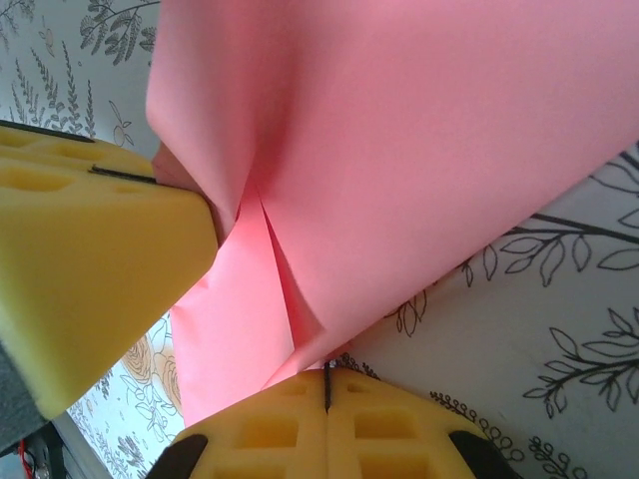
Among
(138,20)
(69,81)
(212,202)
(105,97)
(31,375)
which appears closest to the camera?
(31,375)

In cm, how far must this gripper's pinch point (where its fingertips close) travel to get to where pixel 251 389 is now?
3.2

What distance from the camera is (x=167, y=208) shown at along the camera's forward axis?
0.223ft

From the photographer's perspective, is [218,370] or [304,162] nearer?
[304,162]

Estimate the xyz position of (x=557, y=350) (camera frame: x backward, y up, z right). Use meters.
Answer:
(-0.061, -0.018, 0.037)

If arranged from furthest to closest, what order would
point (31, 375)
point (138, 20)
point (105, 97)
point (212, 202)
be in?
point (105, 97) > point (138, 20) > point (212, 202) > point (31, 375)

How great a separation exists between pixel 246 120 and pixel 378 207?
1.27 inches

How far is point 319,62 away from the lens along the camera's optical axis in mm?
74

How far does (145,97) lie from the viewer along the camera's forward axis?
5.05 inches

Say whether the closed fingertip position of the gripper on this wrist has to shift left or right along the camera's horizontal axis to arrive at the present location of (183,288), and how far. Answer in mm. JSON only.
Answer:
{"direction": "left", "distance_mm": 28}

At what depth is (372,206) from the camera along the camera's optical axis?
75 millimetres

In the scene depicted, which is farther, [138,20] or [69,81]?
[69,81]

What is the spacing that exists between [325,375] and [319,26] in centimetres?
7.1

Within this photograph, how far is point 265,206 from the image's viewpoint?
0.092 m

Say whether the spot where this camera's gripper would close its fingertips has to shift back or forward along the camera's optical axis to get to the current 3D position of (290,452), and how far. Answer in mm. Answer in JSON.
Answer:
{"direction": "back", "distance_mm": 35}

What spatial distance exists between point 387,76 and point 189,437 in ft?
0.225

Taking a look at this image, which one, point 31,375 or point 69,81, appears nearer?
point 31,375

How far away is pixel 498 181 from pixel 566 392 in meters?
0.035

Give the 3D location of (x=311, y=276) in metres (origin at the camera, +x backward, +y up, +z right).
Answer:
(-0.089, -0.009, -0.003)

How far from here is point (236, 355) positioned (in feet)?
0.380

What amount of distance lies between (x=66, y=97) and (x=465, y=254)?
18.7cm

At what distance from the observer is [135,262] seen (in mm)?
64

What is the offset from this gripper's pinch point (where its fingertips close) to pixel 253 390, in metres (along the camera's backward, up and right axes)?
(-0.021, -0.009, -0.022)

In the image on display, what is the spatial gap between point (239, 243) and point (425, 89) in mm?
61

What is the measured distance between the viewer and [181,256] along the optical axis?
0.072 metres

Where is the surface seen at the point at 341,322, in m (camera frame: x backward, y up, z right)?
(-0.087, -0.019, 0.004)

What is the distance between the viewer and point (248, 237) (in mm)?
100
